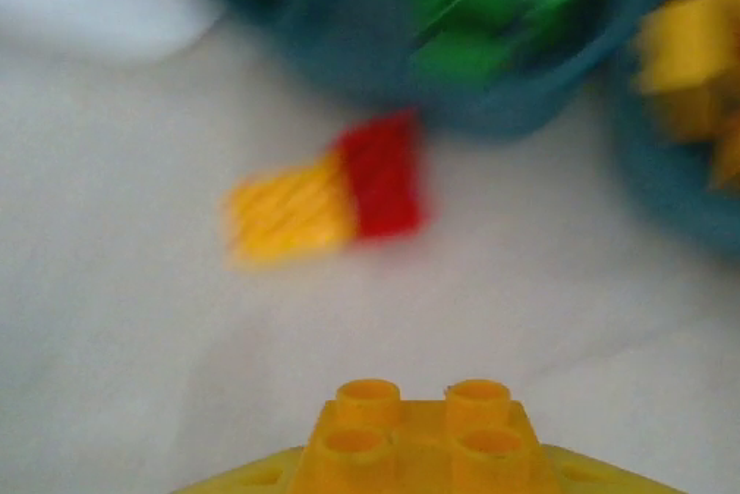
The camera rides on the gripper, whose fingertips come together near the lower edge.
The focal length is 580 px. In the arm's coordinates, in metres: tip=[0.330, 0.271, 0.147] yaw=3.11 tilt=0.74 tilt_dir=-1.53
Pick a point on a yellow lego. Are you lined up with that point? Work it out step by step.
Yellow lego: at (422, 458)
Spot straight below the gripper: (421, 478)
Error right in the image ≈ 0.001 m
Error up in the image ≈ 0.005 m
Image right, in the arm's axes = (cos(yaw), sin(yaw)) = (cos(3.11), sin(3.11)) = (-1.000, 0.032)
Image up, in the arm's axes = (-sin(yaw), cos(yaw)) = (-0.032, -1.000)
Move = error right × image right + error up × image up = 0.001 × (-1.000, 0.032) + 0.005 × (-0.032, -1.000) = (-0.001, -0.005) m
Target = tip + move = (0.330, 0.271) + (-0.001, -0.005) = (0.329, 0.266) m
Length of the move = √((-0.001)² + (-0.005)²) = 0.005 m
Lined up (within 0.02 m)? 0.005 < 0.02, so yes
